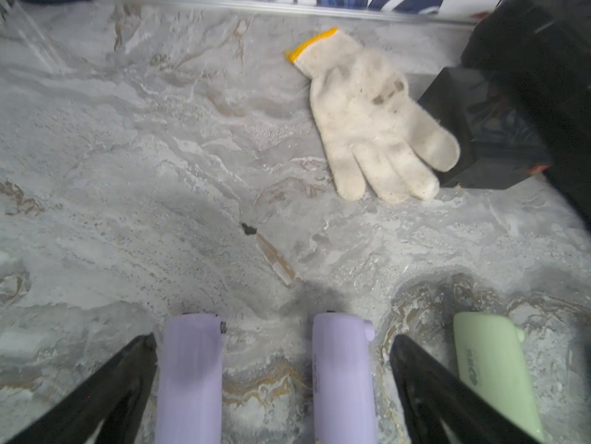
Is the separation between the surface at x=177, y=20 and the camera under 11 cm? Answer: No.
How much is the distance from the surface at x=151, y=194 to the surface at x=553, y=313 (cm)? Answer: Approximately 35.5 cm.
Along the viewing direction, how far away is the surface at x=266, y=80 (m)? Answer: Roughly 0.265 m from the viewpoint.
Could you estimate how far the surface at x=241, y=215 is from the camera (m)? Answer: Roughly 0.212 m.
